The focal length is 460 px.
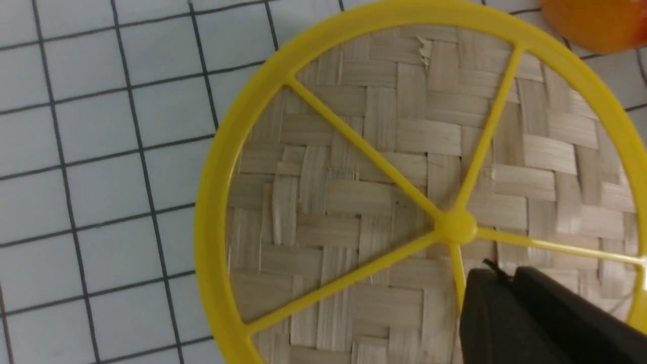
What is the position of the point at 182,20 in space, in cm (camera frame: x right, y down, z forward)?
(-9.4, -11.1, 30.3)

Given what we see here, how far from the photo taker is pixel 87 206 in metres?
0.289

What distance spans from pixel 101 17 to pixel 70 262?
15.9 centimetres

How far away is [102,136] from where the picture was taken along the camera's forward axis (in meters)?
0.294

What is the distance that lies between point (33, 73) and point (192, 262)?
0.525ft

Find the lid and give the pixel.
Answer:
(354,202)

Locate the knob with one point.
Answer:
(456, 228)

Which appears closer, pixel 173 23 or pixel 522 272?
pixel 522 272

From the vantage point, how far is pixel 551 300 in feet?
0.319

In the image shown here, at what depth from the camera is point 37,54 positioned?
0.296m

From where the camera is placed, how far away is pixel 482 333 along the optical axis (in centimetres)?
9.9

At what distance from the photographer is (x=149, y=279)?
28.6 centimetres

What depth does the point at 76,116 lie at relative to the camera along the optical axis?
0.294m

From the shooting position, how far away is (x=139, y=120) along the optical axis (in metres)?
0.295

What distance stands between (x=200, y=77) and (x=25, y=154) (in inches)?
4.75

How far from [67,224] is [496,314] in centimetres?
27.6

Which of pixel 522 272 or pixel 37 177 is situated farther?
pixel 37 177

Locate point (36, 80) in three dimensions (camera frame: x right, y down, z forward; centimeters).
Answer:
(-18.6, -6.9, 29.5)

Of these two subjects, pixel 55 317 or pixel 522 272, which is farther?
pixel 55 317
